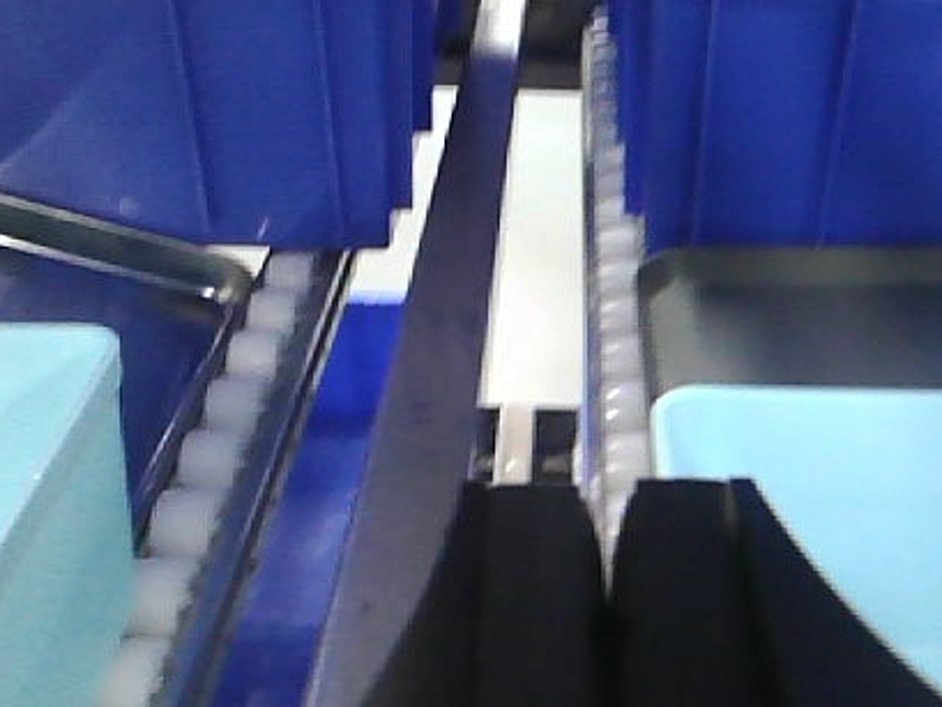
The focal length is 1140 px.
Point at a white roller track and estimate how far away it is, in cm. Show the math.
Position in the image: (210, 461)
Edges: (148, 536), (206, 558)
Apparent size = sqrt((206 - 148)^2 + (558 - 536)^2) = 62 px
Physical size: about 2.4 cm
Depth = focal length * physical size / apparent size = 1140 * 2.4 / 62 = 44.1 cm
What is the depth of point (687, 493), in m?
0.112
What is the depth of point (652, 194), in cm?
58.8
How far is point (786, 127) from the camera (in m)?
0.569
